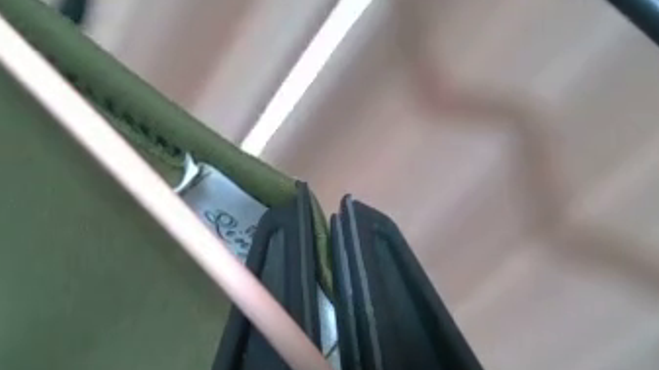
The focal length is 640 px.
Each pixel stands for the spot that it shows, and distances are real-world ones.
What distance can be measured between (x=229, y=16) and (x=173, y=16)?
0.072m

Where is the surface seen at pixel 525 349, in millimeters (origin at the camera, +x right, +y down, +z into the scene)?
(193, 163, 633)

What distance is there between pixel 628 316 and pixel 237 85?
431 millimetres

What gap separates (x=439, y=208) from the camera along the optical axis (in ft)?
2.042

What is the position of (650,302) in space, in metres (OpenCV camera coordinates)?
(0.275, 0.102, 0.559)

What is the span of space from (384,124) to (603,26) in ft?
0.651

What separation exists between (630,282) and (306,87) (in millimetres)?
347

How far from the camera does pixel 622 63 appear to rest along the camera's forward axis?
509mm

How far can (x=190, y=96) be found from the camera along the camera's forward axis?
2.266ft

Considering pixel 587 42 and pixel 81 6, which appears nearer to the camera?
pixel 587 42

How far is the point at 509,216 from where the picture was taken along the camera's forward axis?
591 millimetres

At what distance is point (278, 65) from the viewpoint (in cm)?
65.4

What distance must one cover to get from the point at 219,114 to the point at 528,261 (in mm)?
349

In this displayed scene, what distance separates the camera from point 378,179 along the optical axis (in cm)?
64.1

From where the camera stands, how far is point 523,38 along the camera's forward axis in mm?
537

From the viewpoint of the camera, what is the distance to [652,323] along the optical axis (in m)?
0.565

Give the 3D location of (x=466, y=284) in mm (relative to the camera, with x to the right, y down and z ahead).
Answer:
(134, 100, 634)

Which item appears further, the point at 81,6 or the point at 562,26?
the point at 81,6

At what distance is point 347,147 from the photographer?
64.4 centimetres

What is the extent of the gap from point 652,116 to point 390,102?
0.214 m

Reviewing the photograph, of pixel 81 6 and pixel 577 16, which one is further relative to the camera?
pixel 81 6
